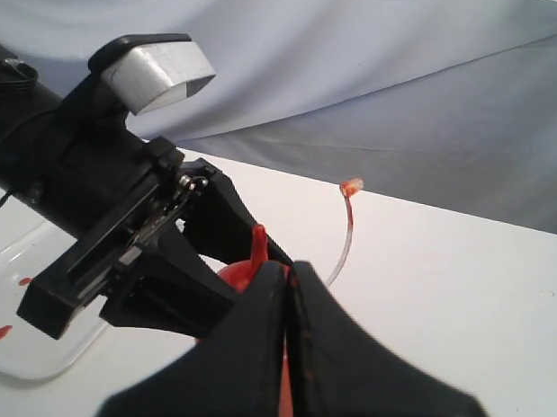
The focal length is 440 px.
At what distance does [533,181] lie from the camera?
1.11 m

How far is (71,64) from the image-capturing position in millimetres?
1222

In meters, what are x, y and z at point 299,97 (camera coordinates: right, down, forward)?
(0.055, -0.297, 1.175)

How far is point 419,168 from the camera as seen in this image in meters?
1.19

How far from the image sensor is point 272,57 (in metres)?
1.11

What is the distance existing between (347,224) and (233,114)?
0.74m

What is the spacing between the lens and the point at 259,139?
4.277ft

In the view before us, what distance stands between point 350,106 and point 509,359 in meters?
0.84

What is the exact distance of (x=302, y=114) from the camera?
1.21 m

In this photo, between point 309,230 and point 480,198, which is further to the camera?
point 480,198

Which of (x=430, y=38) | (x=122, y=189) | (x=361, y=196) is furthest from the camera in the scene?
(x=430, y=38)

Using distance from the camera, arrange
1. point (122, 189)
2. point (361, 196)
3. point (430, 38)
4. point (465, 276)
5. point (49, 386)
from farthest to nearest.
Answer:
point (430, 38)
point (361, 196)
point (465, 276)
point (49, 386)
point (122, 189)

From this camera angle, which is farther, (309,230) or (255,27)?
(255,27)

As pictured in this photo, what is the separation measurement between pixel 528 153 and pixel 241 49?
749 mm

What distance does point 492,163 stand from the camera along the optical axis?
44.24 inches

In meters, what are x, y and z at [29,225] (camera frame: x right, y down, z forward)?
(-0.333, 0.022, 0.599)

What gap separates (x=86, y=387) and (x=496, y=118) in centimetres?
103.3

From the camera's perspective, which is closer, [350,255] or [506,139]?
[350,255]

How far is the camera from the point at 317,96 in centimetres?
116.1

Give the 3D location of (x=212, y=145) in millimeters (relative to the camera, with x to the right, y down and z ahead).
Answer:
(-202, -195, 1355)

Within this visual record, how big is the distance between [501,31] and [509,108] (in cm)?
18.0

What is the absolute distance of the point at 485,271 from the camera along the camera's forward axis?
527 millimetres

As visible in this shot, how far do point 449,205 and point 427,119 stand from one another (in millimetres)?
258
